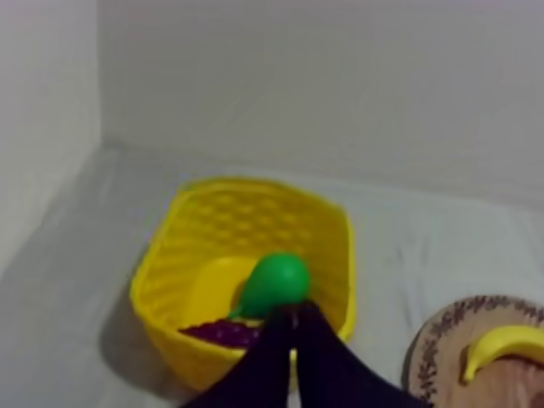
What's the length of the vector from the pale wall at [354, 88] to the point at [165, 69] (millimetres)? Straight-line distance, the pale wall at [354, 88] to the point at [165, 69]: 295 mm.
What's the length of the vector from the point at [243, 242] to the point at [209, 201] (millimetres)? Straight-line distance, the point at [243, 242] to the point at [209, 201]: 70 mm.
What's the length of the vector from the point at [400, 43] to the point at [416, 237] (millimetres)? Straight-line distance, the point at [400, 43] to the point at [416, 237]: 286 mm.
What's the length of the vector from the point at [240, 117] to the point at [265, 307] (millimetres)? Straight-line distance, the point at [240, 117] to the point at [265, 307]: 341 mm.
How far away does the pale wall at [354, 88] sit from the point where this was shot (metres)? Measured from the camera, the pale wall at [354, 88] is 0.612 m away.
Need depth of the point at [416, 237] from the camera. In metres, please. Relative to the camera, the point at [416, 237] sits at a depth of 0.584 m.
